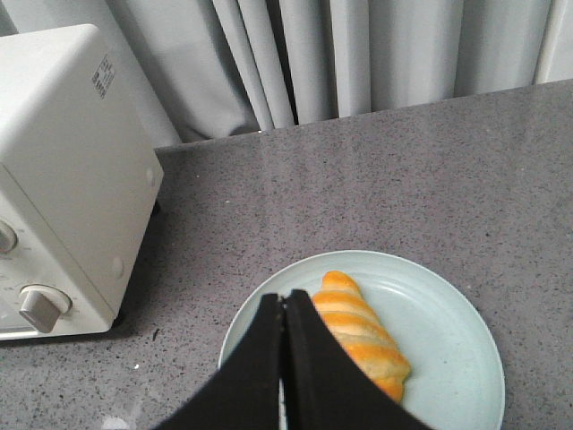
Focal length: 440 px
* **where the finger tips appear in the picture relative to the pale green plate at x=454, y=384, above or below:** above
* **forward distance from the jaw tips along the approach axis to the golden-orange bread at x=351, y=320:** 16.5 centimetres
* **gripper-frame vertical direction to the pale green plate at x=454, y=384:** down
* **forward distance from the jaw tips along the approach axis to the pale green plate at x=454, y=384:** 14.8 centimetres
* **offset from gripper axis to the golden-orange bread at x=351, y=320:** 4.5 centimetres to the right, 11.5 centimetres down
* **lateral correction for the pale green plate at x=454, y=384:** right
